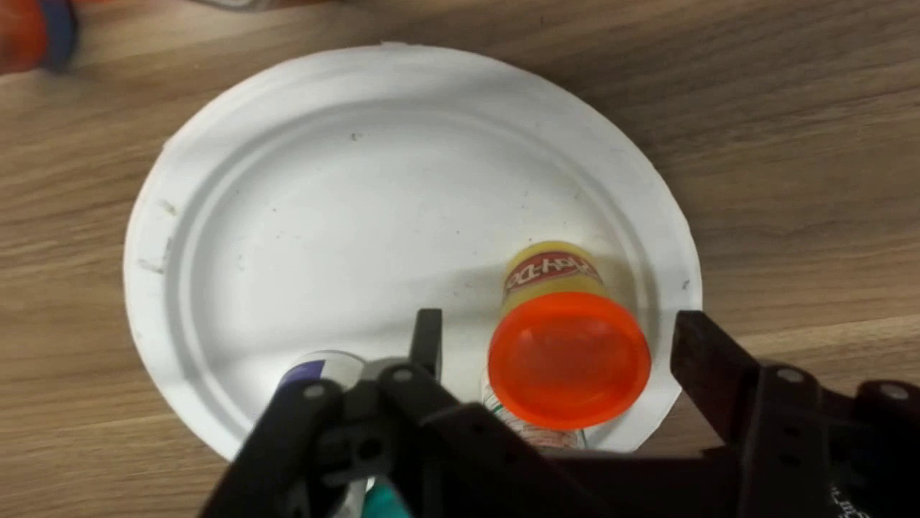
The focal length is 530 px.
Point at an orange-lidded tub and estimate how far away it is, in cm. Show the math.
Pixel: (567, 352)
Edge pixels: (499, 323), (651, 359)
Size in the image = √((651 − 499)² + (359 − 323)²) = 156 px
Real size ≈ 4.8 cm
Distance from the camera = focal length × real size / size in the image = 530 × 4.8 / 156 = 16.3 cm
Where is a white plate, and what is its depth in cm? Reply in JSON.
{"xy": [359, 193], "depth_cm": 19.5}
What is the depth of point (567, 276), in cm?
17.4
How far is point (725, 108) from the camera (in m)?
0.180
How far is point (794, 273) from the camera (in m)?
0.210
